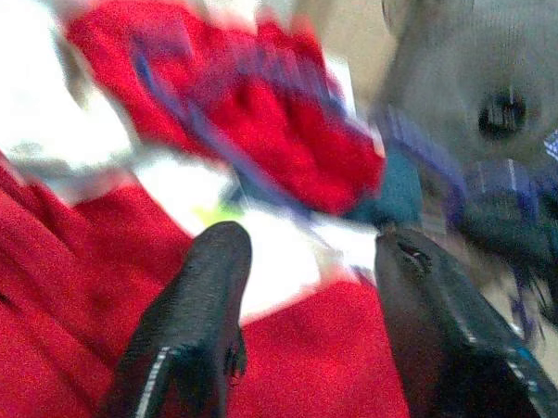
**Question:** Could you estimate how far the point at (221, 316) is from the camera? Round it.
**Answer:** 6 centimeters

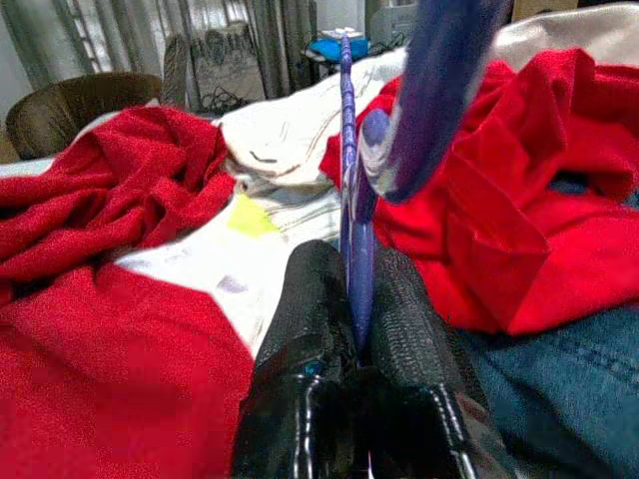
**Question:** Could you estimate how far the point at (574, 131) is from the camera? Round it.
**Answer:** 21 centimeters

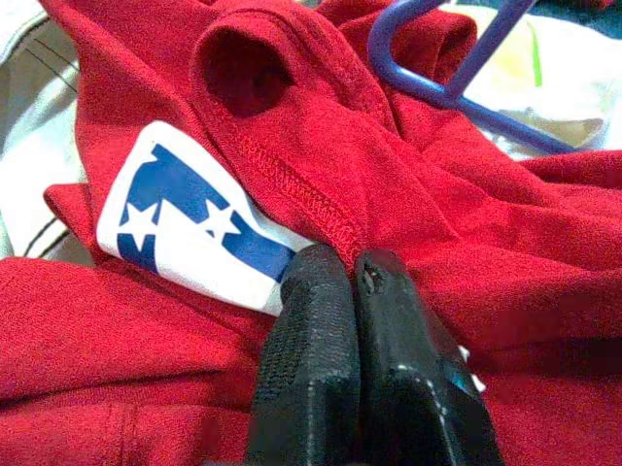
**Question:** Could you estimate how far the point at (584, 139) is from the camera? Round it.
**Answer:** 15 centimeters

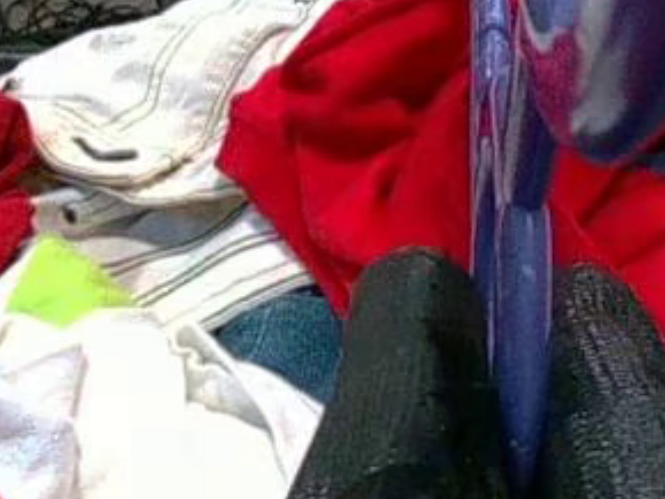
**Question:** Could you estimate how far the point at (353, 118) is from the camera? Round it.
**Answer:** 29 centimeters

